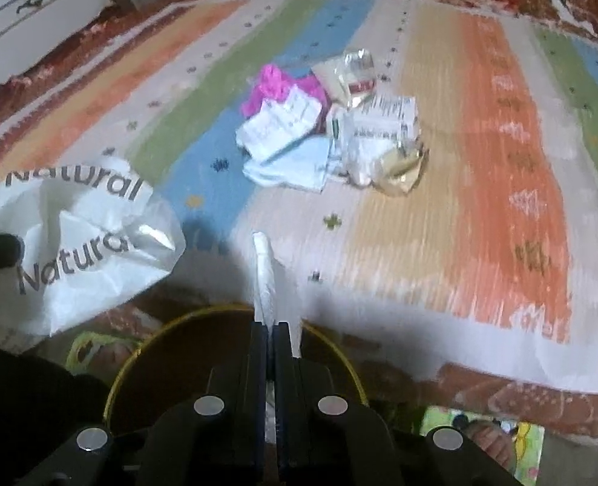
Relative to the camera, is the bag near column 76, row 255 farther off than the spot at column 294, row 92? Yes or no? no
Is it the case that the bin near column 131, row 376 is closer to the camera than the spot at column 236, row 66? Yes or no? yes
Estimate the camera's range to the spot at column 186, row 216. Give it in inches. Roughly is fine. Its depth is about 14 in.
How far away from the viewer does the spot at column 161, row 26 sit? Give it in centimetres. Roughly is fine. Around 83 cm.
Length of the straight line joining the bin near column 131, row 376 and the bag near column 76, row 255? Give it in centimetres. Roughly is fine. ~20 cm
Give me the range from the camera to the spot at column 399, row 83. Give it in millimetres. Roughly 489 mm from the viewpoint.
